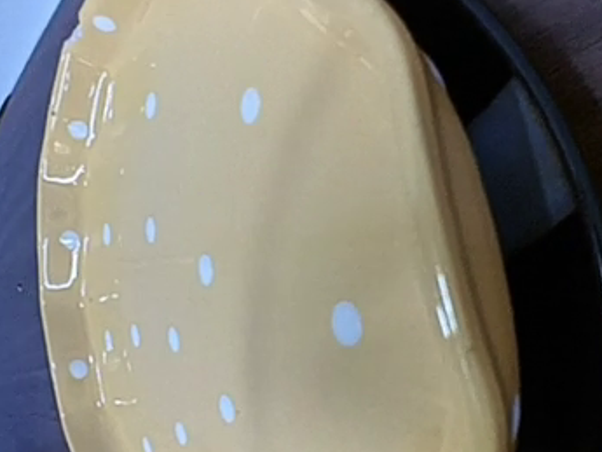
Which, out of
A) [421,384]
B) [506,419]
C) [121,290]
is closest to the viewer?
[506,419]

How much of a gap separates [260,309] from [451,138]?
0.063m

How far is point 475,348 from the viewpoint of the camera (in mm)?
70

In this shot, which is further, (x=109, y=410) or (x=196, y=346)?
(x=109, y=410)

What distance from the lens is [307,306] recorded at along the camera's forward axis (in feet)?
0.376

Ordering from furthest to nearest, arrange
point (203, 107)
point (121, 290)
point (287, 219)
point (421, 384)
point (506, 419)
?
point (121, 290) → point (203, 107) → point (287, 219) → point (421, 384) → point (506, 419)

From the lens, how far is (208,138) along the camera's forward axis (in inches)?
5.41

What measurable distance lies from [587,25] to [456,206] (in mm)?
57

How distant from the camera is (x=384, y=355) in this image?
0.325 feet

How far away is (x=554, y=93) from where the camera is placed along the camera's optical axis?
10.7 cm

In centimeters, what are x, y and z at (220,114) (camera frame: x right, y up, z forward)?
(-1.8, 2.6, 13.3)

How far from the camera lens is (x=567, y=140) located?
7.7cm

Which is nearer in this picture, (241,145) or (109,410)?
(241,145)

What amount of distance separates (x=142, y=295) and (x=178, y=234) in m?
0.030

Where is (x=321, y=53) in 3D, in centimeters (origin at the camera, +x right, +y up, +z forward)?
(0.4, 3.1, 10.5)

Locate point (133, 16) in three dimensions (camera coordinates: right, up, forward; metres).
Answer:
(-0.047, 0.059, 0.156)

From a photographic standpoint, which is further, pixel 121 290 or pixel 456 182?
pixel 121 290

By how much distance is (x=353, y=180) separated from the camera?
102 millimetres

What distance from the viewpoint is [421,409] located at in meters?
0.093

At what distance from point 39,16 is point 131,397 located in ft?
0.926

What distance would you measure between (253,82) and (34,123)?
0.260 meters

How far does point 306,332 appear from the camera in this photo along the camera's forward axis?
0.116 m

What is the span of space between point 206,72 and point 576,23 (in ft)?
0.272
